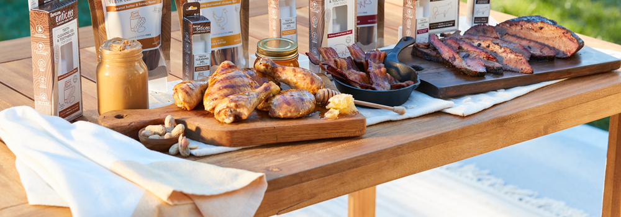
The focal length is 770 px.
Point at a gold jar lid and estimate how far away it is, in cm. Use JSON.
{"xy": [277, 48], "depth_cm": 126.8}
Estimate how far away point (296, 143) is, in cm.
113.0
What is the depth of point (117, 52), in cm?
111.4
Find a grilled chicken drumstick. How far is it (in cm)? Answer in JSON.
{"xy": [290, 75], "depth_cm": 120.7}
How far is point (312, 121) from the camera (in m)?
1.124
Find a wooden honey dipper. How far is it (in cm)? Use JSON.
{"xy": [331, 93], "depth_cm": 117.7}
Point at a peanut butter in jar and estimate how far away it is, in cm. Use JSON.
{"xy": [122, 76], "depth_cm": 113.5}
